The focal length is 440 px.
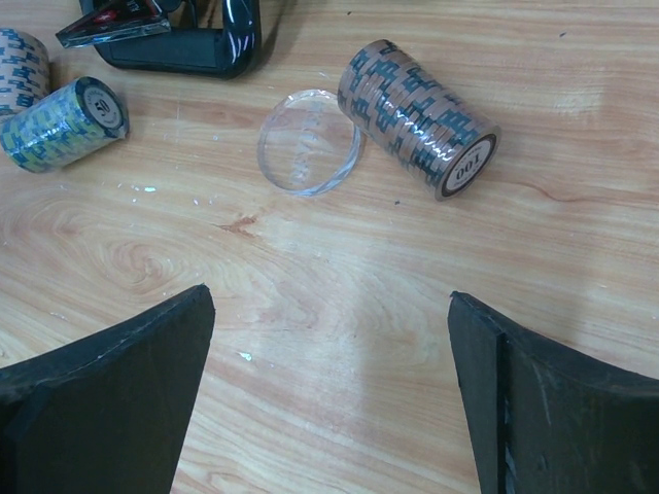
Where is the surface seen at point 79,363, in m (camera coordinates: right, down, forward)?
(-0.047, 0.022, 0.085)

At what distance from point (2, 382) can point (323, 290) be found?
0.157m

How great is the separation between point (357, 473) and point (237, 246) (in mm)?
130

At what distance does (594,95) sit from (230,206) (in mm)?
191

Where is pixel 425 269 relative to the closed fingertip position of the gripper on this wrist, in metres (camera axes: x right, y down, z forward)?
(0.045, -0.007, 0.055)

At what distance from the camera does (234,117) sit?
0.265m

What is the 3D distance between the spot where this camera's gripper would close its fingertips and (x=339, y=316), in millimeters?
69

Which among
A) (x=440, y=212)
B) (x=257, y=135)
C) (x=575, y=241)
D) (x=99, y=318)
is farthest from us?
(x=99, y=318)

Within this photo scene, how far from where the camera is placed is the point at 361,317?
0.694ft

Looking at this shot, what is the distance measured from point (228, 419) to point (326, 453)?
2.21 inches

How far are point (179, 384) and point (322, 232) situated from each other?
0.121 m

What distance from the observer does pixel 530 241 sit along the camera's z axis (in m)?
0.189

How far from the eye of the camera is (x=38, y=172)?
302 millimetres

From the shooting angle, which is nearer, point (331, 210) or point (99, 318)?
point (331, 210)

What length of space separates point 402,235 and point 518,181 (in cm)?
5.8

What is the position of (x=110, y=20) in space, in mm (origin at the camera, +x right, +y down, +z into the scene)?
(-131, -137, 268)

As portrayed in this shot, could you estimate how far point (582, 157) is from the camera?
187 mm

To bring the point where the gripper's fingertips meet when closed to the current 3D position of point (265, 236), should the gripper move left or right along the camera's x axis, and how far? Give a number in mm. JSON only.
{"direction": "left", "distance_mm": 35}

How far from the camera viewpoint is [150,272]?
0.267 metres

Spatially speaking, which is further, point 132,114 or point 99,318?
point 132,114

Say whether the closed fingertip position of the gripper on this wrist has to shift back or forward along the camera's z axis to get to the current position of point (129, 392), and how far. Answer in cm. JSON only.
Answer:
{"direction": "back", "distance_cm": 5.4}

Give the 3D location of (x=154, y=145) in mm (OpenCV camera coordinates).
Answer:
(-111, -65, 286)

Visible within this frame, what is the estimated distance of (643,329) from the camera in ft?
0.547

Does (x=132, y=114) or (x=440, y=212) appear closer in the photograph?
(x=440, y=212)

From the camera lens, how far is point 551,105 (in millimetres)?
196

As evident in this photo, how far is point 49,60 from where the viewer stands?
13.63 inches

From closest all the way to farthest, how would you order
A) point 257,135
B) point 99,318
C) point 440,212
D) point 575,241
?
point 575,241, point 440,212, point 257,135, point 99,318
